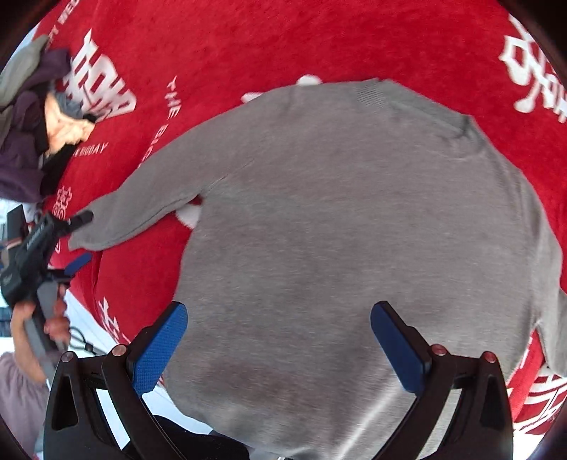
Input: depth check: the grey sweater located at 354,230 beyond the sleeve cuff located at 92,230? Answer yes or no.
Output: No.
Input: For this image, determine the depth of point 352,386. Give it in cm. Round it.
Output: Roughly 14 cm.
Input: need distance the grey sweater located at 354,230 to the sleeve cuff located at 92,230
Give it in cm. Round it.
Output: Roughly 41 cm.
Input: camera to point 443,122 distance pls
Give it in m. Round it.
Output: Roughly 0.18 m.
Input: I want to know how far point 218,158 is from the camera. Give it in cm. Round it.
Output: Roughly 22 cm.
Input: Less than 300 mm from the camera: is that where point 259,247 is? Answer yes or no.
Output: Yes.
